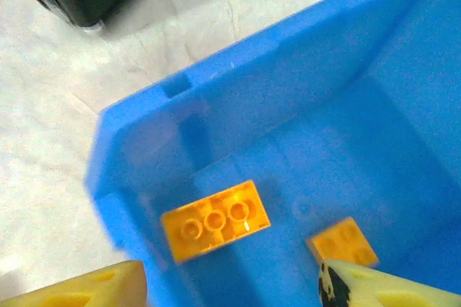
Query: Sorting the orange three-stud brick located at (216, 221) and the smaller orange brick located at (340, 242) by pixel x in ascending order, which comes first, the orange three-stud brick located at (216, 221) or the smaller orange brick located at (340, 242)?
Options: the orange three-stud brick | the smaller orange brick
Result: the orange three-stud brick
Query: Sweeping the orange three-stud brick located at (216, 221) farther from the smaller orange brick located at (340, 242): fingers go on which side of the orange three-stud brick located at (216, 221), right or left, in the camera view?
Options: left | right
Result: right
